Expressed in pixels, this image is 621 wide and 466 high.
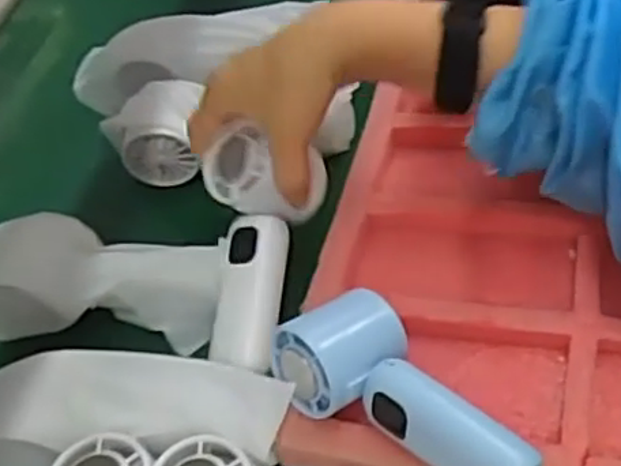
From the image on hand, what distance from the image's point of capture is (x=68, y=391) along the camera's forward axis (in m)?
0.449

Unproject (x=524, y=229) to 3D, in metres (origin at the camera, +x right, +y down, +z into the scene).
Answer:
(0.138, -0.002, 0.490)

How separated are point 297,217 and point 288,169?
47 mm

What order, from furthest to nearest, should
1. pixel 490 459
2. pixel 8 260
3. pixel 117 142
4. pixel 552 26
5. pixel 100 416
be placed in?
pixel 117 142 → pixel 8 260 → pixel 100 416 → pixel 552 26 → pixel 490 459

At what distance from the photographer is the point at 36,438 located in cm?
44.8

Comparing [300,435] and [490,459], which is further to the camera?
[300,435]

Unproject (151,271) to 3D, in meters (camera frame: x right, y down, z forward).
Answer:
(-0.094, 0.025, 0.515)

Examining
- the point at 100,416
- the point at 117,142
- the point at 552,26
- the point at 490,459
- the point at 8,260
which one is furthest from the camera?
the point at 117,142

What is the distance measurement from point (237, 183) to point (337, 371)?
0.145 m

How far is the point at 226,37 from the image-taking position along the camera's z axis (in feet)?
2.145

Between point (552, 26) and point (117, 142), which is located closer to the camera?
point (552, 26)

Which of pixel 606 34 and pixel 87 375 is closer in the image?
pixel 606 34

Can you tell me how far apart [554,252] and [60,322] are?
1.050 ft

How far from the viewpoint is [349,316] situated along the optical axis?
42.8cm

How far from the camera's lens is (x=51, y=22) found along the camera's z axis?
1.043 m

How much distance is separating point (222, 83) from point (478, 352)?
0.697ft

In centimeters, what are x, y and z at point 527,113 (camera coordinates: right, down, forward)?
(12.0, -6.6, 42.4)

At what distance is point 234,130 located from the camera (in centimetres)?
50.5

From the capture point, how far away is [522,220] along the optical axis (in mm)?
491

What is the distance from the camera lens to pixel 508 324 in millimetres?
438

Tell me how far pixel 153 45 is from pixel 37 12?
40.7cm

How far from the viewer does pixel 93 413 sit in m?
0.438

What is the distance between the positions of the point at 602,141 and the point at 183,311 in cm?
28.1
